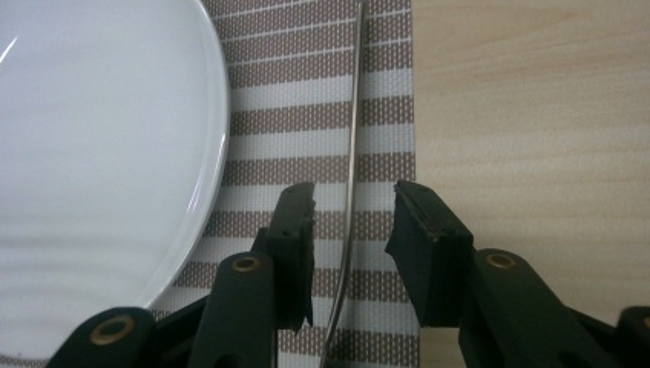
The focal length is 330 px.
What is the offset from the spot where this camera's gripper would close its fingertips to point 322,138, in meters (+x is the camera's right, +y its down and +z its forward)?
(-0.010, -0.026, 0.026)

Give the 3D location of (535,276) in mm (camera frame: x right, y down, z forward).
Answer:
(41, 18, 64)

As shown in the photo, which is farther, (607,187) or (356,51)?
(356,51)

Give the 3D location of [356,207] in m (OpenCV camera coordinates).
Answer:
(0.012, 0.009, 0.131)

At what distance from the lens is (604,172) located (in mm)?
110

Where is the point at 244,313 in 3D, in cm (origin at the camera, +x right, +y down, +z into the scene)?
(-1.3, 2.1, 5.5)

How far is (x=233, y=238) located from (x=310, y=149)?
0.051m

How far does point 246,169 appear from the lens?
0.482 feet

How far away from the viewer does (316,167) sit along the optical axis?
13.8cm

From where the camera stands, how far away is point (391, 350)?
122 mm

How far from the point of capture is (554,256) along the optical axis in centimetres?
11.1

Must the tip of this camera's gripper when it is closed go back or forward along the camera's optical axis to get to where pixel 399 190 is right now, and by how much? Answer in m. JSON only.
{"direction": "back", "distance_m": 0.020}

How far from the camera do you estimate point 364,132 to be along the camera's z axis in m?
0.134

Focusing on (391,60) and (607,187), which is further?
(391,60)

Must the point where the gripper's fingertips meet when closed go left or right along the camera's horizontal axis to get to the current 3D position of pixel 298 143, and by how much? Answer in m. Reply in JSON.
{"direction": "left", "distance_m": 0.020}

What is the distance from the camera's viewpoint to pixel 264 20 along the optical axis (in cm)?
15.4

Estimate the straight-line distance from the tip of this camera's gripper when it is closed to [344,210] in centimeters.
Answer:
2.0

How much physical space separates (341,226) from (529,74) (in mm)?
89

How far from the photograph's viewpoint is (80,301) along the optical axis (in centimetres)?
15.5

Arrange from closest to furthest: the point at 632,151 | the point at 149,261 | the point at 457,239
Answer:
the point at 457,239 → the point at 632,151 → the point at 149,261

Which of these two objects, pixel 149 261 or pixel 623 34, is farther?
pixel 149 261

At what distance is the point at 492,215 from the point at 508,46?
2.49 inches

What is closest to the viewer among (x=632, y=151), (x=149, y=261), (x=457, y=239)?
(x=457, y=239)

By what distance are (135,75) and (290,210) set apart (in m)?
0.129

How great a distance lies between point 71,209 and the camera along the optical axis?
0.166 m

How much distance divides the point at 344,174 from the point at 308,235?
0.182 feet
